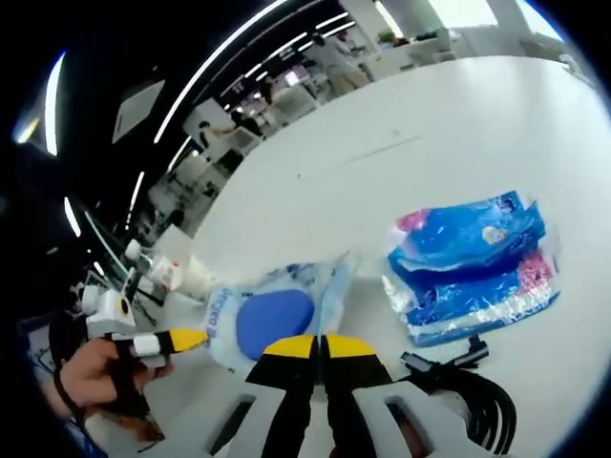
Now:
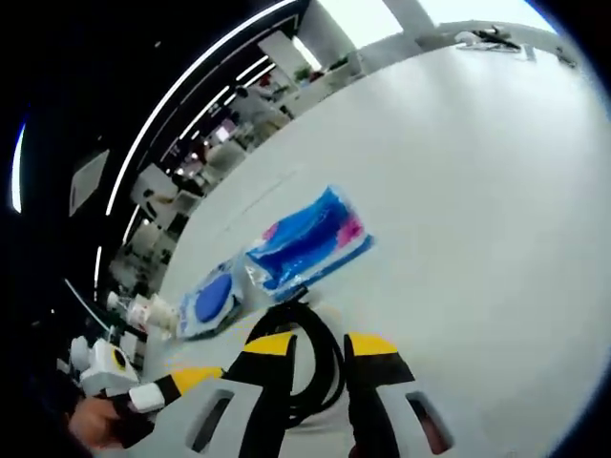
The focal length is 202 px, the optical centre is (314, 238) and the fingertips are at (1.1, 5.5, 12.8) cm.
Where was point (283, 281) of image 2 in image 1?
[434, 317]
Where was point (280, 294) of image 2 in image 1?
[429, 338]
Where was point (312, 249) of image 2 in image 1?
[481, 280]
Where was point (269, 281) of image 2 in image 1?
[414, 312]
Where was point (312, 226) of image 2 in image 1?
[502, 251]
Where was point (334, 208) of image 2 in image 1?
[534, 236]
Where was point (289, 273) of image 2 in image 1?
[446, 306]
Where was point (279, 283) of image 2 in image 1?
[428, 318]
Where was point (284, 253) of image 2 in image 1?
[449, 274]
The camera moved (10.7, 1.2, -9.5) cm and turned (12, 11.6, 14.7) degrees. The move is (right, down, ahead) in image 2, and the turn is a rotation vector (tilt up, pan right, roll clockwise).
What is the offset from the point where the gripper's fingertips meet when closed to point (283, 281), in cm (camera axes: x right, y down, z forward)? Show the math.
Match in image 1: (434, 317)
Lens distortion: too large to triangulate
Estimated depth ≈ 21.1 cm
Right of the camera ≈ -3.4 cm
Down from the camera ≈ 4.7 cm
From the fingertips = (right, down, depth) - fingertips = (-3.4, 4.7, 21.1) - (1.1, 5.5, 12.8) = (-4.5, -0.8, 8.3) cm
Would closing now pinch that exact spot? no
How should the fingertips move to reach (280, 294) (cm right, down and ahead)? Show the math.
Match in image 1: (429, 338)
Lens distortion: too large to triangulate
Estimated depth ≈ 20.4 cm
Right of the camera ≈ -3.6 cm
Down from the camera ≈ 5.9 cm
From the fingertips = (right, down, depth) - fingertips = (-3.6, 5.9, 20.4) - (1.1, 5.5, 12.8) = (-4.7, 0.4, 7.6) cm
Would closing now pinch that exact spot? no
